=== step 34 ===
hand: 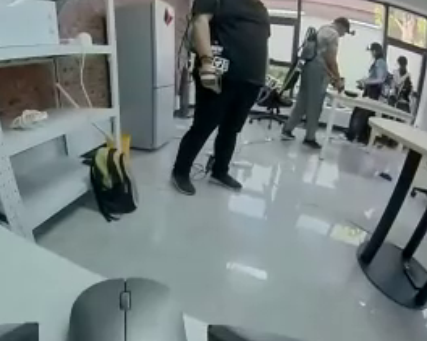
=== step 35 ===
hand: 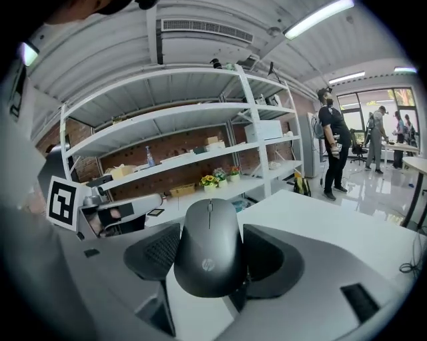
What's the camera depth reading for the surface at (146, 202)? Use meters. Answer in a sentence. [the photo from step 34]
I'd estimate 1.68 metres.
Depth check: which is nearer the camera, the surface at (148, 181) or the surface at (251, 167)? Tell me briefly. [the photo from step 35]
The surface at (148, 181), I think.
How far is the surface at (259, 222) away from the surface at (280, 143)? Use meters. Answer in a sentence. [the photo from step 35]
They're about 2.44 metres apart.
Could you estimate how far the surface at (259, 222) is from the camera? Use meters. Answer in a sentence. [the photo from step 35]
I'd say 0.30 metres.
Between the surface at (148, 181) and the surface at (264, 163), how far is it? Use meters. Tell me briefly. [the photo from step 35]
roughly 1.50 metres
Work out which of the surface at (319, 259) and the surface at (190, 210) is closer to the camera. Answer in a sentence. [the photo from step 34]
I'd say the surface at (319, 259).
